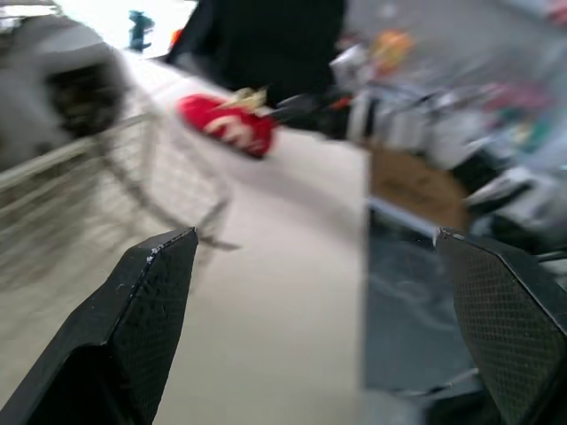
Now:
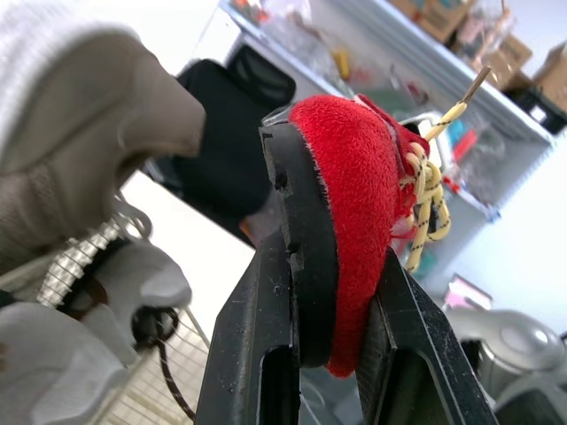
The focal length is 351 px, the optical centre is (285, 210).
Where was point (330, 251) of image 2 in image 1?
moved
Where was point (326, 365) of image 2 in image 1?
on the gripper
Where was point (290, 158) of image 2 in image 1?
moved
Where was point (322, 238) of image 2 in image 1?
moved
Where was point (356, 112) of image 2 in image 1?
moved
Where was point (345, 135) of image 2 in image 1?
moved
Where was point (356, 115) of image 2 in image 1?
moved
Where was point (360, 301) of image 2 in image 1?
on the gripper
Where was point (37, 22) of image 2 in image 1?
out of view
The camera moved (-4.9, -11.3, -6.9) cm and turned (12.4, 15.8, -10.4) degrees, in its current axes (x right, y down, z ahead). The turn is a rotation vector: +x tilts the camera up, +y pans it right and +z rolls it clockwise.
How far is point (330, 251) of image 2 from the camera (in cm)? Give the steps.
In image 1: it moved, so can't triangulate
Depth ≈ 6.5 cm
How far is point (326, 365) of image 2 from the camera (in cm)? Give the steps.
In image 1: it moves with the camera, so can't triangulate
Depth ≈ 7.4 cm
